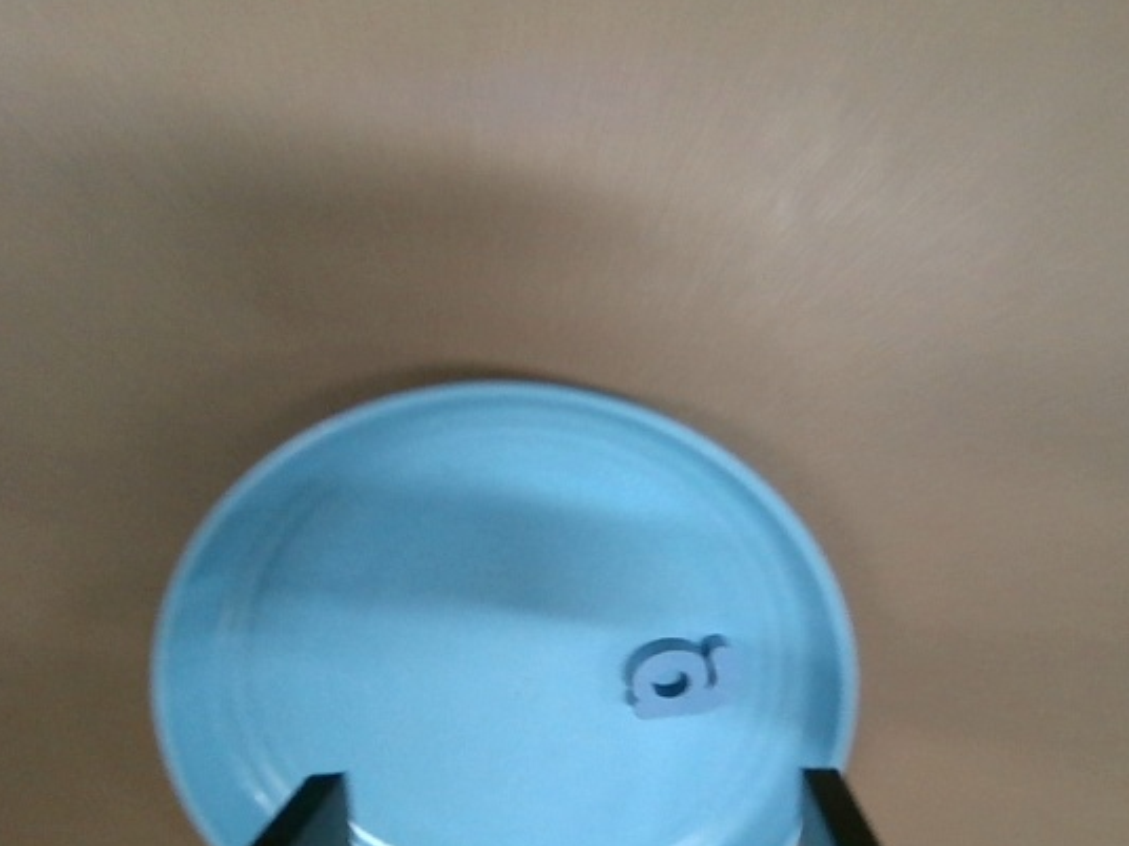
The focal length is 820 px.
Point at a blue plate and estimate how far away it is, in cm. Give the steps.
Pixel: (228, 592)
Edge pixels: (152, 682), (856, 682)
Size in pixels = 856 - 152 = 704 px
True size ≈ 19.7 cm
Depth = focal length · true size / size in pixels = 820 · 19.7 / 704 = 22.9 cm
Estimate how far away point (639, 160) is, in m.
0.212
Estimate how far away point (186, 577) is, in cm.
21.6
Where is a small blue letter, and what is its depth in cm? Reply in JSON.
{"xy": [677, 680], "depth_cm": 25.5}
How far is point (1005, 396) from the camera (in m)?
0.238
